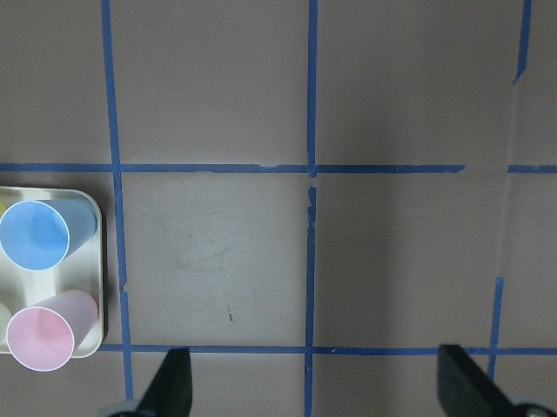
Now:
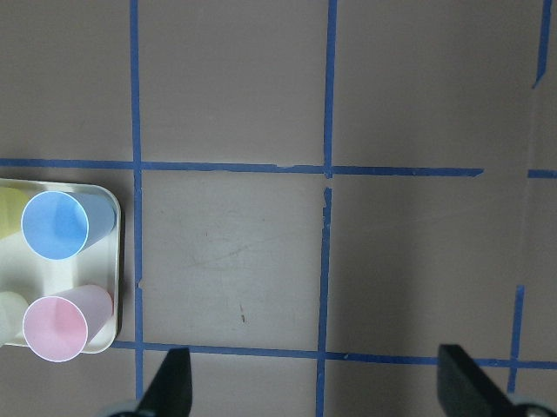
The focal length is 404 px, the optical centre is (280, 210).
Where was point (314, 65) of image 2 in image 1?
[296, 62]
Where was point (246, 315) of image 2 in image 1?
[234, 315]
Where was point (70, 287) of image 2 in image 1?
[54, 294]
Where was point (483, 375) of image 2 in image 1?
on the gripper
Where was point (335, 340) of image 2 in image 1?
[322, 335]
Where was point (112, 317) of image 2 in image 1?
[98, 321]
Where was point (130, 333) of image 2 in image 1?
[117, 336]
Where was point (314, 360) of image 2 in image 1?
[302, 355]
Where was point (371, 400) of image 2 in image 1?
[357, 390]
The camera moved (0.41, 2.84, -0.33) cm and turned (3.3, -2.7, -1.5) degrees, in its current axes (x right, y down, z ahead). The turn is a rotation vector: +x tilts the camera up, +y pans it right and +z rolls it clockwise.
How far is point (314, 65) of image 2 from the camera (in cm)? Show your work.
Same point in image 1: (296, 62)
Lens distortion: small
Corrected for the turn = (296, 62) rotated by (-3.3, 2.7, 1.5) degrees = (318, 88)
Disparity in y = 88 - 65 = 23 px
Pixels from centre = 88 - 210 = -122 px
Depth = (focal length × move down - pixels from centre × move ahead) / disparity = (404 × 2.84 - (-122) × (-0.33)) / 23 = (1147.36 - 40.26) / 23 = 1107.1 / 23 = 48.1 cm
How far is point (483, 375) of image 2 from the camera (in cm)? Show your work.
Same point in image 1: it moves with the camera, so can't triangulate
Estimated depth ≈ 12.1 cm
